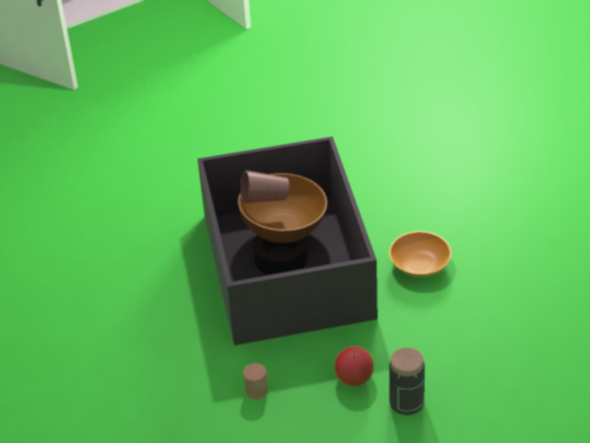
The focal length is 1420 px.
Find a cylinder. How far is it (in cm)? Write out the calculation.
Pixel: (255, 381)
Opposite edges: (254, 363), (257, 398)
Span in pixels = √((257 - 254)² + (398 - 363)²) = 35 px
Actual span ≈ 6.9 cm
Distance from the camera = focal length · actual span / span in pixels = 1420 · 6.9 / 35 = 279.9 cm
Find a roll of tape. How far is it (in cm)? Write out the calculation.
Pixel: (279, 261)
Opposite edges: (253, 254), (307, 256)
Span in pixels = √((307 - 253)² + (256 - 254)²) = 54 px
Actual span ≈ 11.6 cm
Distance from the camera = focal length · actual span / span in pixels = 1420 · 11.6 / 54 = 305.0 cm
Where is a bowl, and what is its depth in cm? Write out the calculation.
Pixel: (419, 254)
Opposite edges: (390, 254), (450, 254)
Span in pixels = 450 - 390 = 60 px
Actual span ≈ 12.7 cm
Distance from the camera = focal length · actual span / span in pixels = 1420 · 12.7 / 60 = 300.6 cm
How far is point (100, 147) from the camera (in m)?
3.364
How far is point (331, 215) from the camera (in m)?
3.142
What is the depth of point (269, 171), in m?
3.101
